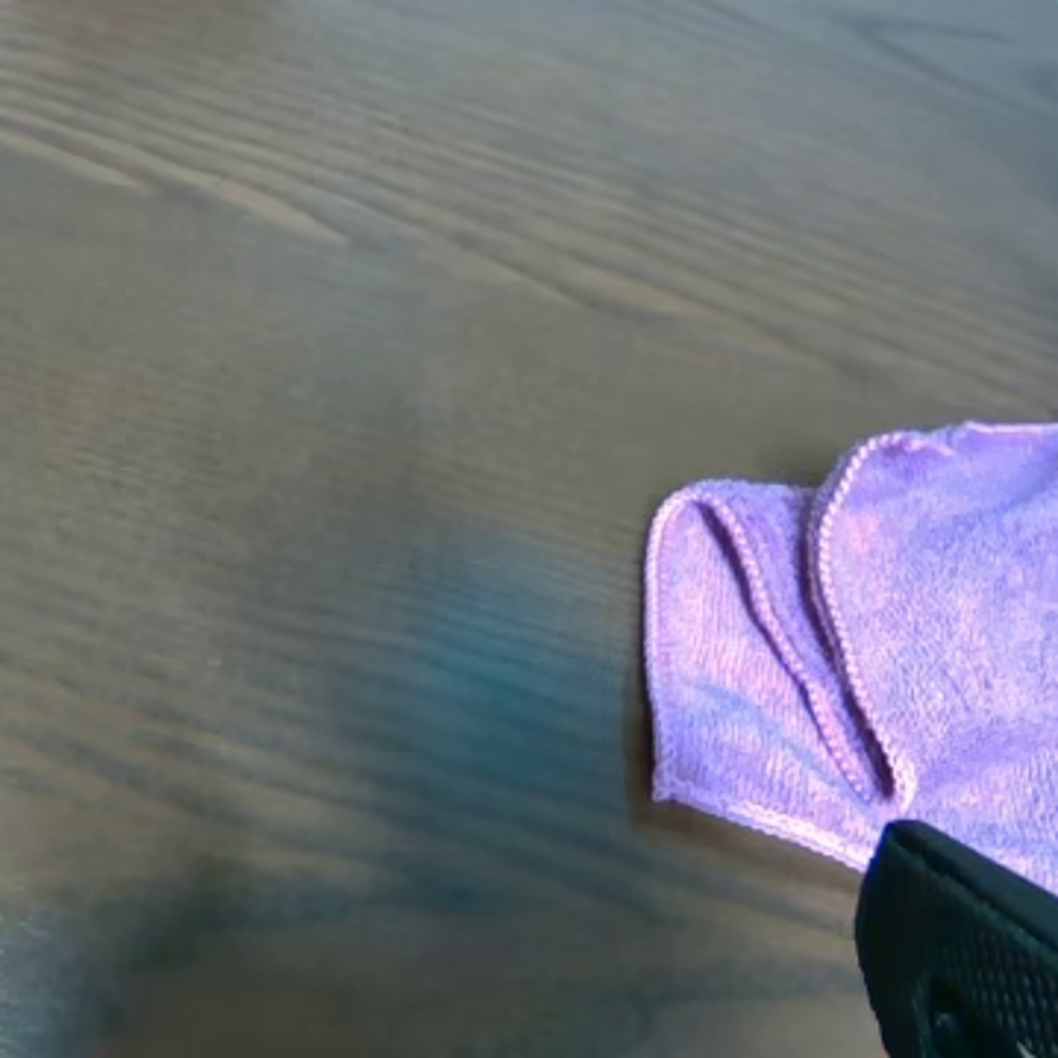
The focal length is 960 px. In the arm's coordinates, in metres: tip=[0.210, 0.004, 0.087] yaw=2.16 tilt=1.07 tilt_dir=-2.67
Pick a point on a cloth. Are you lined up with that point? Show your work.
Cloth: pixel (1000, 642)
Spot straight below the gripper: (298, 1012)
Error right in the image ≈ 0.182 m
Error up in the image ≈ 0.095 m
Image right, in the arm's axes = (cos(yaw), sin(yaw)) = (cos(2.16), sin(2.16)) = (-0.556, 0.831)
Image up, in the arm's axes = (-sin(yaw), cos(yaw)) = (-0.831, -0.556)
Move = error right × image right + error up × image up = 0.182 × (-0.556, 0.831) + 0.095 × (-0.831, -0.556) = (-0.180, 0.098) m
New position = tip + move = (0.210, 0.004) + (-0.180, 0.098) = (0.030, 0.102) m
Distance to move = √((-0.180)² + 0.098²) = 0.205 m
Lined up (within 0.02 m)? 0.205 ≥ 0.02, so no
